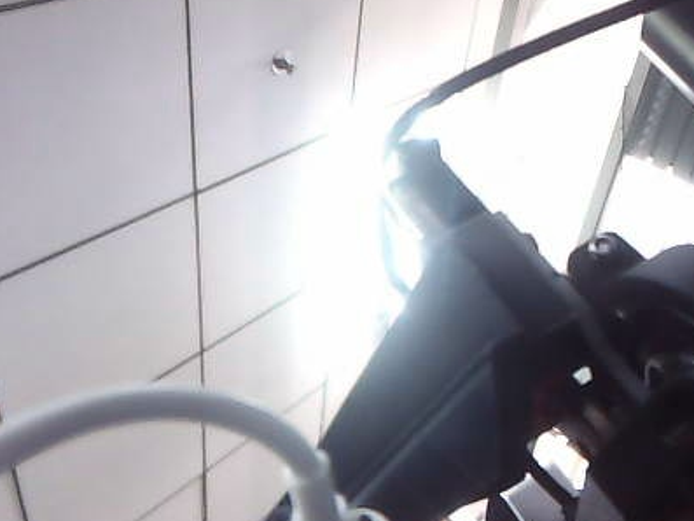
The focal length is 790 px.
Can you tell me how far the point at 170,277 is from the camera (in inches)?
66.77

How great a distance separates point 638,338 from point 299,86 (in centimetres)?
156.6

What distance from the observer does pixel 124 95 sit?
1.378 m

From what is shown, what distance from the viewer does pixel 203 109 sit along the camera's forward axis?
1511 mm

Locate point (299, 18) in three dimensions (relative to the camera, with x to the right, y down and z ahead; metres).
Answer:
(-0.093, -0.478, 1.551)

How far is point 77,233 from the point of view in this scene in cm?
146.8

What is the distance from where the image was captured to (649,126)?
1.607m

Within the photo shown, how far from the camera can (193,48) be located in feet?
4.656

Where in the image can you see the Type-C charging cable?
(90,418)

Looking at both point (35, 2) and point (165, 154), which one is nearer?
point (35, 2)

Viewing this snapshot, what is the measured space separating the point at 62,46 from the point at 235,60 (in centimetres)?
33.9

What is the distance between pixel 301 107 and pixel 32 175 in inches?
22.44

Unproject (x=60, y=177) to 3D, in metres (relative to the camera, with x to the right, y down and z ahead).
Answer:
(-0.486, -0.143, 1.384)

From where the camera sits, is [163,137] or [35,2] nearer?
[35,2]

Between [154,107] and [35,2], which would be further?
[154,107]

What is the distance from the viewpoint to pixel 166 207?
62.27 inches

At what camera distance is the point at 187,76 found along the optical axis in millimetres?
1443
